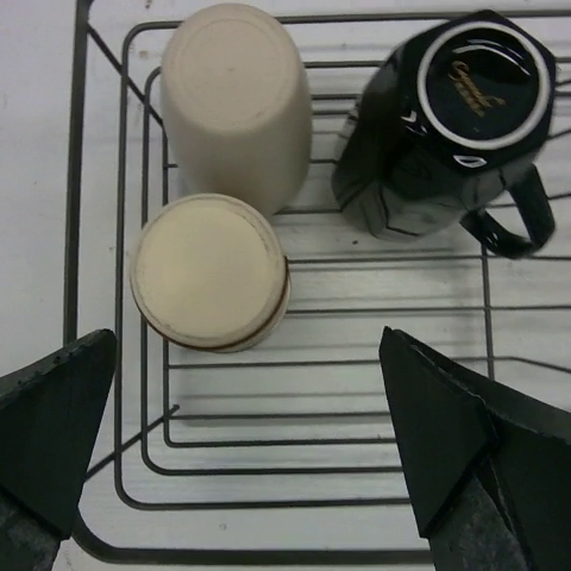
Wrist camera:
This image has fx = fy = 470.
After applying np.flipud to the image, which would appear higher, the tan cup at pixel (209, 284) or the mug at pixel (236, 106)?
the tan cup
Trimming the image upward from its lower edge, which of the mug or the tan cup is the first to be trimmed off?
the tan cup
